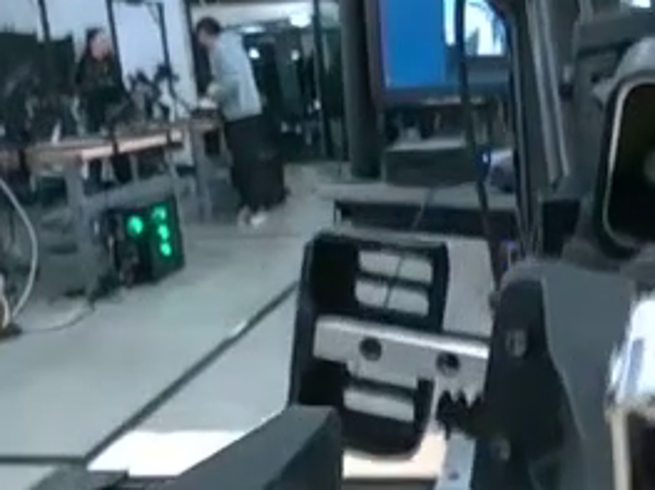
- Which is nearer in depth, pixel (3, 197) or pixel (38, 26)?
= pixel (3, 197)
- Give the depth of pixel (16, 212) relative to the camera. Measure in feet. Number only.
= 15.3
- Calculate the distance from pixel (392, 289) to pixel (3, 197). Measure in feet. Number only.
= 15.7
